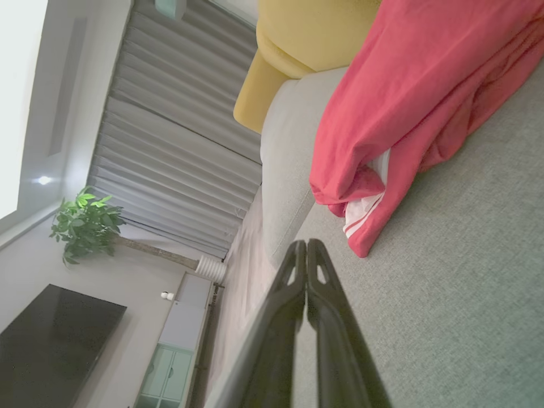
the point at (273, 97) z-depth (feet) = 9.2
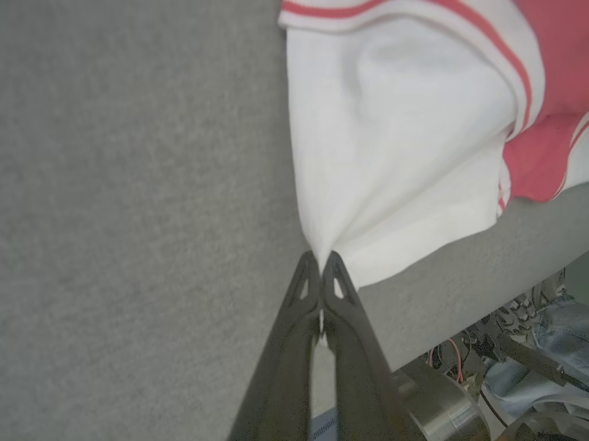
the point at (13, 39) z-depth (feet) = 0.3
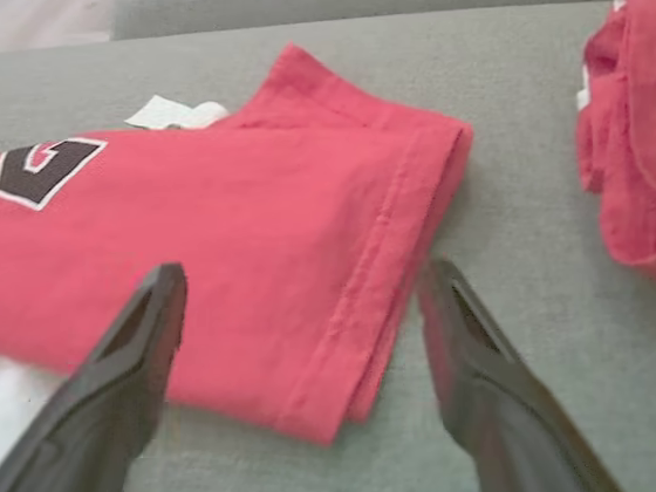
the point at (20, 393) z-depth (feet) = 0.6
